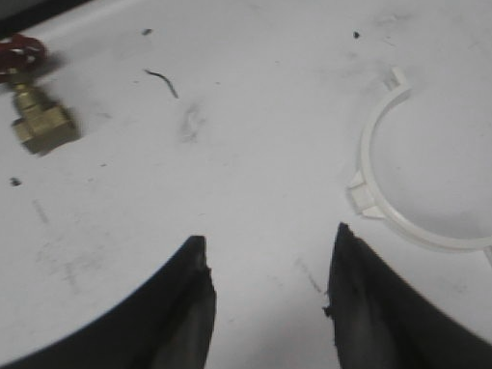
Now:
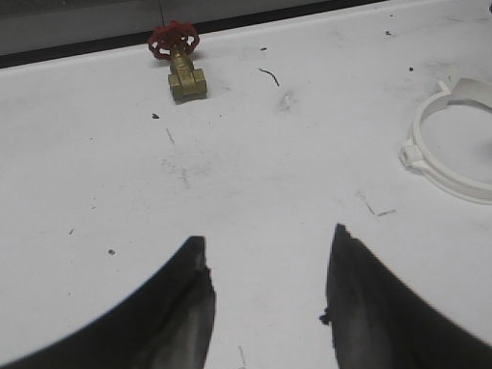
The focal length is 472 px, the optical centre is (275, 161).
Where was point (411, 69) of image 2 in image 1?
[356, 34]
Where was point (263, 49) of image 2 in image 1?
[147, 33]
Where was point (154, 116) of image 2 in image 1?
[14, 182]
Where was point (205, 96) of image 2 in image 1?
[77, 135]
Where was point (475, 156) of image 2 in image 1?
[443, 173]
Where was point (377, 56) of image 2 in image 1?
[309, 17]
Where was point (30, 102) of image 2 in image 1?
out of view
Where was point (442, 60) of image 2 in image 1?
[398, 9]
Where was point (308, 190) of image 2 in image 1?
[232, 270]
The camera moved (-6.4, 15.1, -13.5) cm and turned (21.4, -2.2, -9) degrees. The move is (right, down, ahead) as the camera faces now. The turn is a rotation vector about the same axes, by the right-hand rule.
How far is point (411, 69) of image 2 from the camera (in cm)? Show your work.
Match in image 1: (356, 34)
Lens distortion: small
Without the rotation = (356, 34) rotated by (-21.4, 2.2, 9) degrees = (378, 228)
Shift in y = 228 - 69 = 159 px
Pixels from centre = 228 - 161 = 67 px
Depth = (focal length × move down - pixels from centre × move ahead) / shift = (472 × 15.1 - 67 × (-13.5)) / 159 = (7127.2 - (-904.5)) / 159 = 8031.7 / 159 = 50.5 cm
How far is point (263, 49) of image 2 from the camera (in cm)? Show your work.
Match in image 1: (147, 33)
Lens distortion: small
Without the rotation = (147, 33) rotated by (-21.4, 2.2, 9) degrees = (178, 196)
Shift in y = 196 - 49 = 147 px
Pixels from centre = 196 - 161 = 35 px
Depth = (focal length × move down - pixels from centre × move ahead) / shift = (472 × 15.1 - 35 × (-13.5)) / 147 = (7127.2 - (-472.5)) / 147 = 7599.7 / 147 = 51.7 cm
